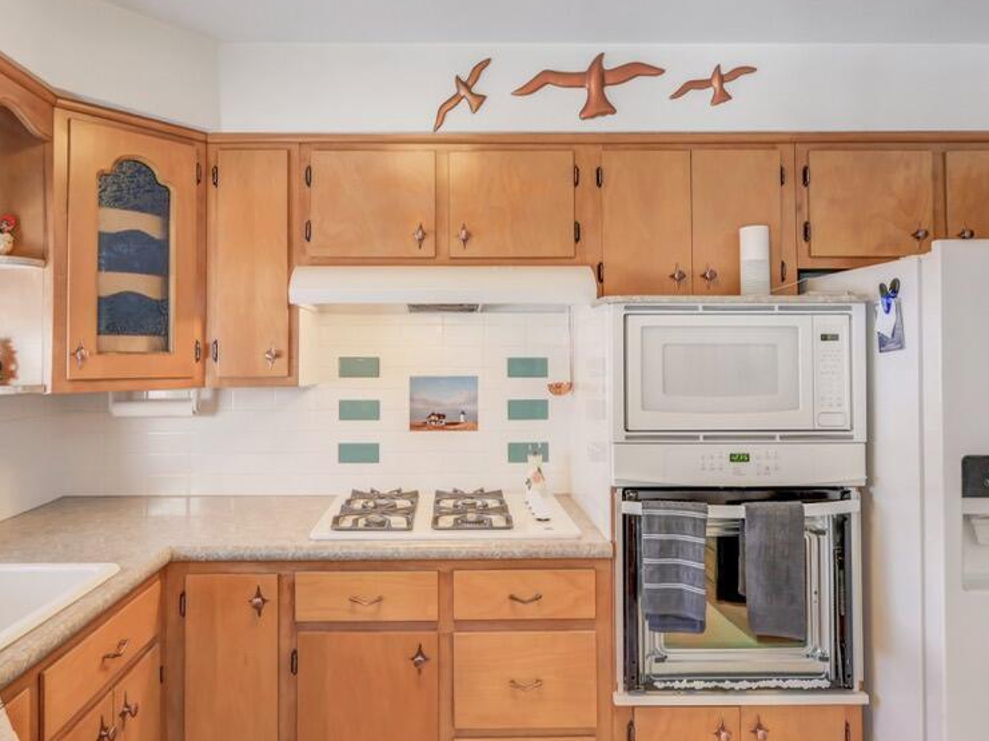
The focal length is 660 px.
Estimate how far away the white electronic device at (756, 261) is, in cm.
205.0
